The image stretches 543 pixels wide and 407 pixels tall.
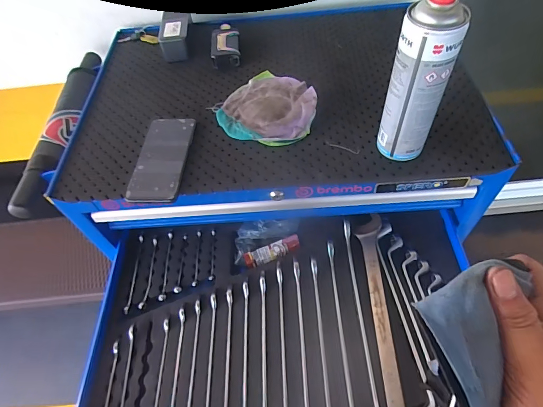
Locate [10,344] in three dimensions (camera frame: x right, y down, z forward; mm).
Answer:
(-1102, 597, 1492)

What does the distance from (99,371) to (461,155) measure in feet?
2.014

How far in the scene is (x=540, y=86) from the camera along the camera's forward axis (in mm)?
1757

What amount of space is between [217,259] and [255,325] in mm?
137

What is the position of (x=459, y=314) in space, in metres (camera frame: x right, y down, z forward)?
(0.104, 0.061, 0.195)

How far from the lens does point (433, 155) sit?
0.508m

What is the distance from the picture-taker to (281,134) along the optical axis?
53.5 centimetres

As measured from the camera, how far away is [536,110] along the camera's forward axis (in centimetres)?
169.7

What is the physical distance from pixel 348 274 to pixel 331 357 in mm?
130

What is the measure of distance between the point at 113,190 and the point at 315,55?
16.90 inches

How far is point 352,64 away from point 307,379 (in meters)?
0.530

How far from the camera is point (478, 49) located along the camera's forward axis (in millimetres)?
2069

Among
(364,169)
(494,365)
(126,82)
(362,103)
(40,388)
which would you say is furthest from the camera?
(40,388)

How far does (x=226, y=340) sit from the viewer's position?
0.537m

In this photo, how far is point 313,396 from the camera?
48.2 cm

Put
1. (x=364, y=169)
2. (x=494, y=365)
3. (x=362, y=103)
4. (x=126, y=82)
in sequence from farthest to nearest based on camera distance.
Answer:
(x=126, y=82), (x=362, y=103), (x=364, y=169), (x=494, y=365)

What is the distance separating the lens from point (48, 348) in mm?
1531

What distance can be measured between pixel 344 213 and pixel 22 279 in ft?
4.713

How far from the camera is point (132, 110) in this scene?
615 mm

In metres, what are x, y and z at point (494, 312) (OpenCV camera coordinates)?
(0.127, 0.063, 0.202)

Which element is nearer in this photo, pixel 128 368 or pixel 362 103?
pixel 128 368

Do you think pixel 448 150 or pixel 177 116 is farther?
pixel 177 116

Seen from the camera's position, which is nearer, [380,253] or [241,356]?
[241,356]
